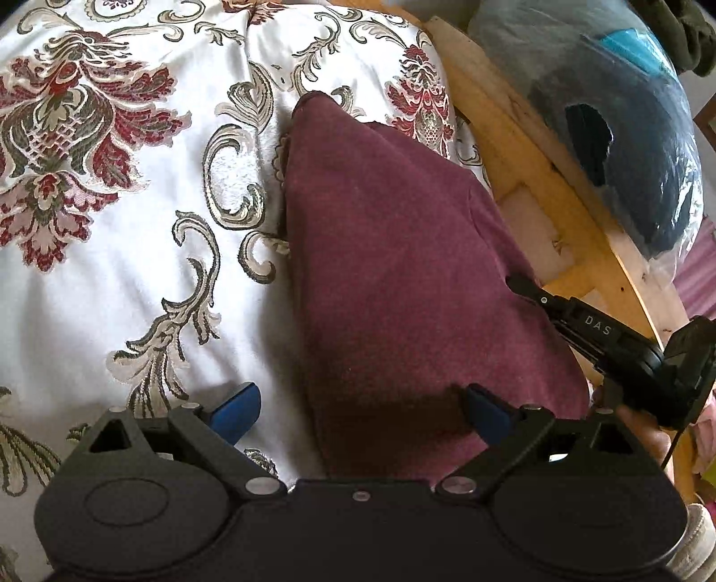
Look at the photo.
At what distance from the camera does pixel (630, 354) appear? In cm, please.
16.6 centimetres

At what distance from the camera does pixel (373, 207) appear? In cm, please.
18.4 centimetres

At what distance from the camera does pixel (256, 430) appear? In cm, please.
14.8 centimetres

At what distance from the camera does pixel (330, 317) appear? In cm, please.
16.4 centimetres

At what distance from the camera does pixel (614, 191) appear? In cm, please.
31.2 centimetres

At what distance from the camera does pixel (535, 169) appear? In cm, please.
40.9 centimetres

